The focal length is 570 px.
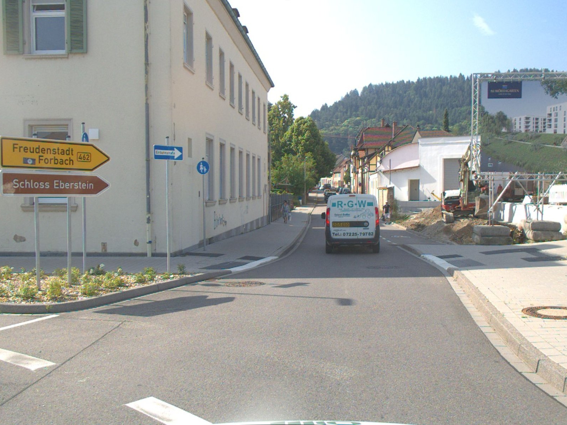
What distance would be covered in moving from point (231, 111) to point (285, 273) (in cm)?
1380

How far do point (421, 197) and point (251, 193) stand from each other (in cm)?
3026

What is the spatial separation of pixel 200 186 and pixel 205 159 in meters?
1.32

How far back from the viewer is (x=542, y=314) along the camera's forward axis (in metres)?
6.96

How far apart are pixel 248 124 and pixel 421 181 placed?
31.1 metres

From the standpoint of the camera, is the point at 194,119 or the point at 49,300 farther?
the point at 194,119

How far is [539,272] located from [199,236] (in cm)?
1122

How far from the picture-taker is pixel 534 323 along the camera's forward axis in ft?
21.6

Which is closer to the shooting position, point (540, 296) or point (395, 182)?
point (540, 296)

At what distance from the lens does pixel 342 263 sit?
15.1 metres

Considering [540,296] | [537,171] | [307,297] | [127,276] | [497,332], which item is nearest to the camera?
[497,332]

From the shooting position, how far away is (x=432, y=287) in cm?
1007

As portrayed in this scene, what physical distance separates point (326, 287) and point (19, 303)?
5.06m

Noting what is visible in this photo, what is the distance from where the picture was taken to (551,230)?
19362 millimetres

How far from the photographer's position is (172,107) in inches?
622

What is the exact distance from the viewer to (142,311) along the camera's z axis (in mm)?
8203

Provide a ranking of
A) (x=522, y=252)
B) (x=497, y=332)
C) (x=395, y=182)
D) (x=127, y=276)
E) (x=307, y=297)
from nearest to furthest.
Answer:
1. (x=497, y=332)
2. (x=307, y=297)
3. (x=127, y=276)
4. (x=522, y=252)
5. (x=395, y=182)

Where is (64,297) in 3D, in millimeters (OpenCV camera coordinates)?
(-3537, 1307, 9251)

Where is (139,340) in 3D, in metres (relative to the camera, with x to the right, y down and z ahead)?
(-1.62, 1.37, 6.45)

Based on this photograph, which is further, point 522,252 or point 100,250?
point 100,250

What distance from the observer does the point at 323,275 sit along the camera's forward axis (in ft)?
40.1

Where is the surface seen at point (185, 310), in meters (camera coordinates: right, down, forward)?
(-1.43, 1.36, 8.39)

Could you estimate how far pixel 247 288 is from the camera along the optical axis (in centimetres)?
1046
